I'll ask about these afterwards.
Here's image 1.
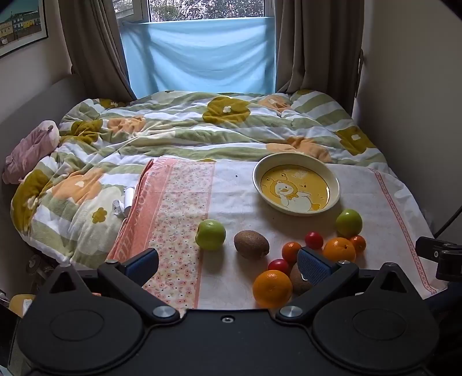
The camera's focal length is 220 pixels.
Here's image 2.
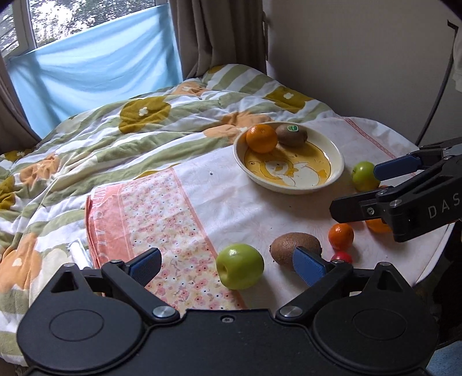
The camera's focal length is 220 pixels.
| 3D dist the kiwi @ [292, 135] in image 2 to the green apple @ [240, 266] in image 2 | 276 mm |
